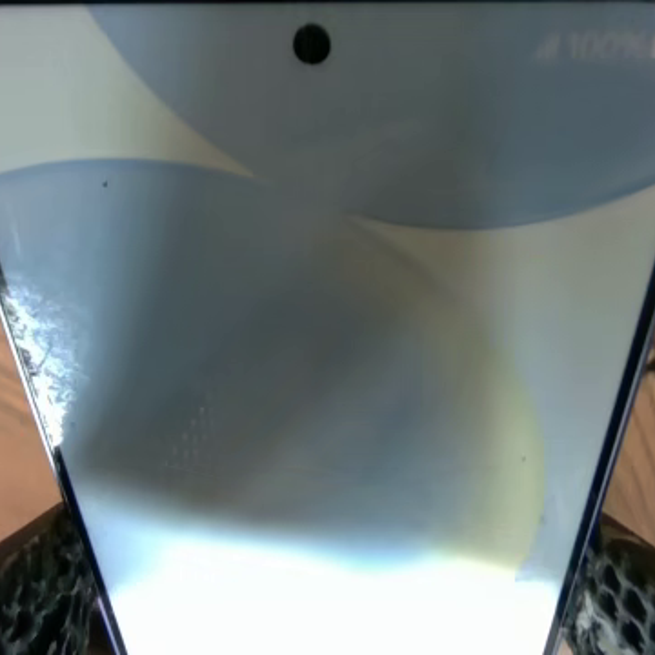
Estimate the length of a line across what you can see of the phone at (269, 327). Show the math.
Physical size: about 7.4 cm
Opposite edges: (7, 328), (652, 326)
Apparent size = sqrt((652 - 7)^2 + (328 - 326)^2) = 645 px
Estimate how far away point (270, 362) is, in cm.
7.0
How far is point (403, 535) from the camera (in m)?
0.08
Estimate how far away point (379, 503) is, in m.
0.08
